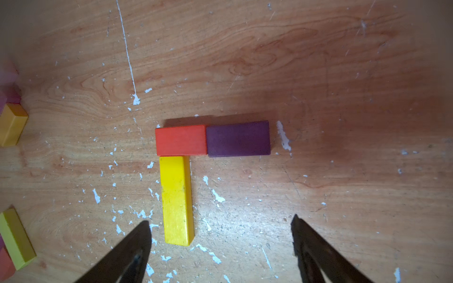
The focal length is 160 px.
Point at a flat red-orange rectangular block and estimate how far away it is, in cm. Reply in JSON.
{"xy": [180, 139], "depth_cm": 16.6}
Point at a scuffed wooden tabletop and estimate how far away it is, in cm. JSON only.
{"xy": [343, 73], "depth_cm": 13.5}
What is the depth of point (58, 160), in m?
0.241
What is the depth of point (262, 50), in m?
0.153
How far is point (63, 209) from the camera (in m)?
0.242
